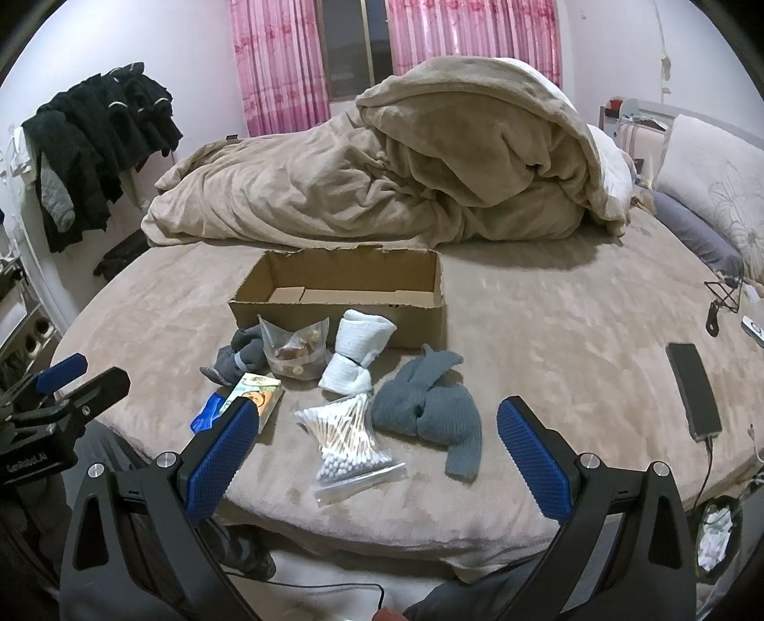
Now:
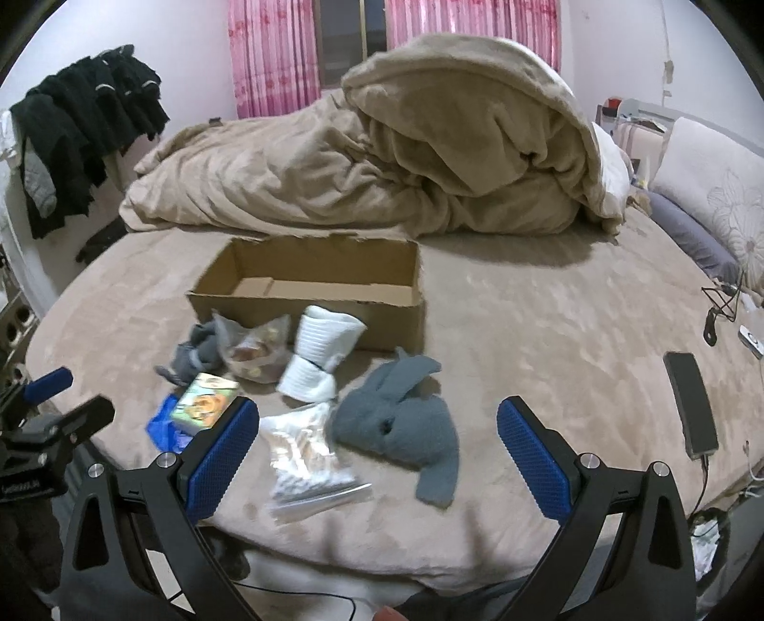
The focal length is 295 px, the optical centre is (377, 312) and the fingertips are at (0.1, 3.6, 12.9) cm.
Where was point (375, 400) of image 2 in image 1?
[407, 389]
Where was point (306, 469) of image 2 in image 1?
[349, 452]
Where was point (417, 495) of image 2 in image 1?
[446, 471]
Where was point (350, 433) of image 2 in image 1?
[386, 418]
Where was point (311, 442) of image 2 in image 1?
[352, 427]
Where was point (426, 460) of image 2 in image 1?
[453, 440]
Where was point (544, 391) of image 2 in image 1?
[553, 380]
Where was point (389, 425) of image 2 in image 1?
[421, 409]
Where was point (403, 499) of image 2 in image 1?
[434, 476]
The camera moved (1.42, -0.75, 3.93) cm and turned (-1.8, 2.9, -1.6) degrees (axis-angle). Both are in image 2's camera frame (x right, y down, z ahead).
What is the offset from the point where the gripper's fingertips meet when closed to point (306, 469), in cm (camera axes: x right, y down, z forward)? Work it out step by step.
Same point in image 1: (349, 452)
Lens distortion: too large to triangulate
Estimated depth ≈ 19.4 cm
Right of the camera ≈ -5.3 cm
Down from the camera ≈ 11.8 cm
Offset = (right, down, depth) - fingertips = (-5.3, 11.8, 19.4) - (0.1, 3.6, 12.9) = (-5.4, 8.2, 6.5) cm
Between the fingers? no
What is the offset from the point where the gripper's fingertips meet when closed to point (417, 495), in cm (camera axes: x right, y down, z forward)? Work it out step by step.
Same point in image 1: (446, 471)
Lens distortion: too large to triangulate
Estimated depth ≈ 19.1 cm
Right of the camera ≈ 3.0 cm
Down from the camera ≈ 13.8 cm
Offset = (right, down, depth) - fingertips = (3.0, 13.8, 19.1) - (0.1, 3.6, 12.9) = (2.9, 10.2, 6.2) cm
Between the fingers? no
